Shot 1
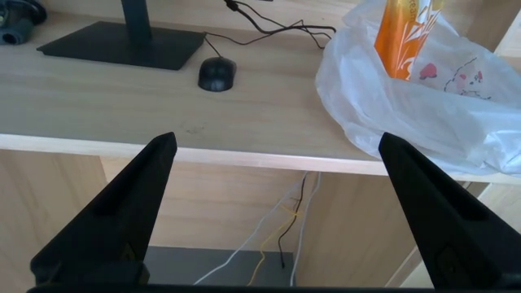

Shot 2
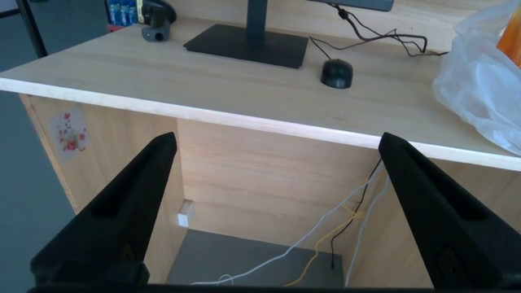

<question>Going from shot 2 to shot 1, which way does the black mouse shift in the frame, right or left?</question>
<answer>Left.</answer>
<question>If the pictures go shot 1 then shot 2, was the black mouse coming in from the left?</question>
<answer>Yes.</answer>
